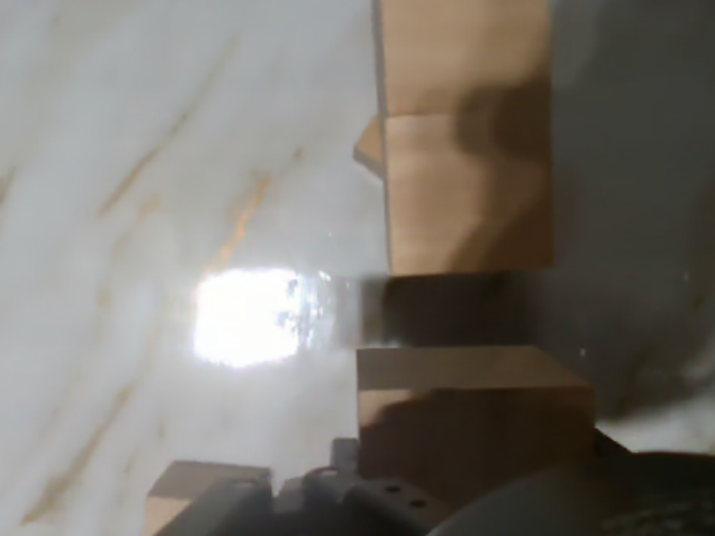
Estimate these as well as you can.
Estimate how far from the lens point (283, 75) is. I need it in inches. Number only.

15.2

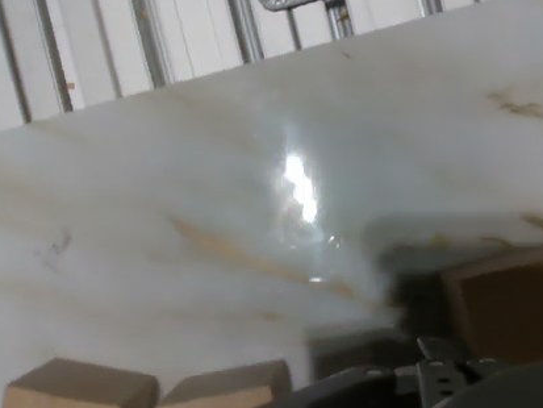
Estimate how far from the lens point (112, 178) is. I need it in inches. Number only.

11.8

